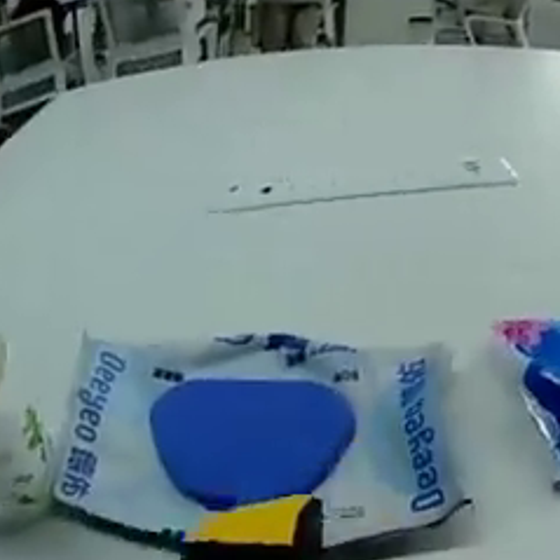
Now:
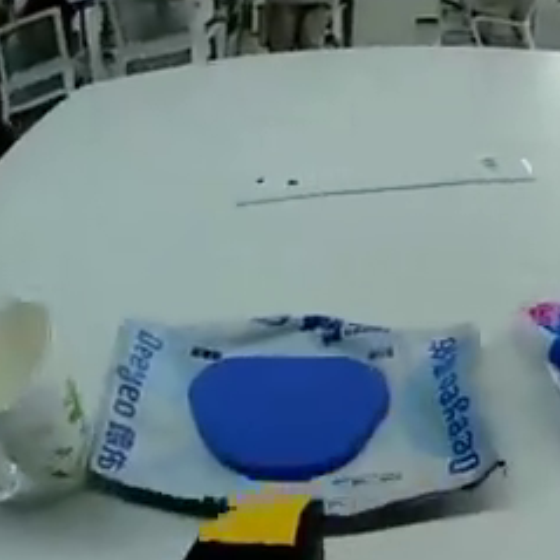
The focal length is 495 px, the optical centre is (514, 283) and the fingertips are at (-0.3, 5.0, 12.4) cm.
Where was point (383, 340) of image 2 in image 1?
[348, 362]
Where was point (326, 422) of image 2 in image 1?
[289, 450]
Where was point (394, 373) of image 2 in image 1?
[360, 398]
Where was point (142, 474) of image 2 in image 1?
[104, 502]
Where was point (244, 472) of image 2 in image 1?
[204, 502]
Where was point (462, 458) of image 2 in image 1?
[426, 494]
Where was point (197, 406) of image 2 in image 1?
[159, 432]
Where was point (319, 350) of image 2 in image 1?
[283, 372]
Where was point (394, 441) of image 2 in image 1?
[358, 472]
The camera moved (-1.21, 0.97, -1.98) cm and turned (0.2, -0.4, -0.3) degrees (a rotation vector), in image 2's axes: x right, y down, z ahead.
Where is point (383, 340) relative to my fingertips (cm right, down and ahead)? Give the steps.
Same point in image 1: (348, 362)
Lens distortion: too large to triangulate
Depth ≈ 27.2 cm
Right of the camera ≈ -7.4 cm
Down from the camera ≈ 3.3 cm
From the fingertips = (right, down, depth) - fingertips = (-7.4, 3.3, 27.2) - (-0.3, 5.0, 12.4) = (-7.1, -1.7, 14.8) cm
Would closing now pinch that exact spot? no
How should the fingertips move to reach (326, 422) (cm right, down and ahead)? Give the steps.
Same point in image 1: (289, 450)
Lens distortion: too large to triangulate
Depth ≈ 22.3 cm
Right of the camera ≈ -9.1 cm
Down from the camera ≈ 6.8 cm
From the fingertips = (right, down, depth) - fingertips = (-9.1, 6.8, 22.3) - (-0.3, 5.0, 12.4) = (-8.8, 1.8, 9.9) cm
Would closing now pinch that exact spot? no
